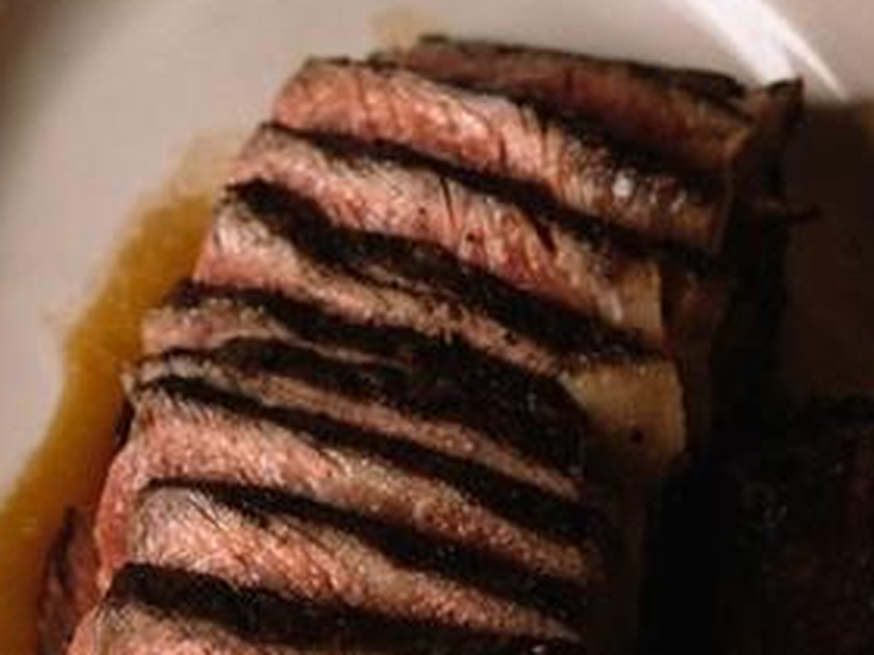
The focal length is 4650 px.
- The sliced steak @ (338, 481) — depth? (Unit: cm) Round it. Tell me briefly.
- Looking through the camera, the sliced steak @ (338, 481) is about 81 cm away.
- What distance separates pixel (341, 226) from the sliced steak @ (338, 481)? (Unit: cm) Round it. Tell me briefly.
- The distance of pixel (341, 226) from the sliced steak @ (338, 481) is about 6 cm.
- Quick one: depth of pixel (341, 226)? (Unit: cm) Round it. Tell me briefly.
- Pixel (341, 226) is at a depth of 85 cm.
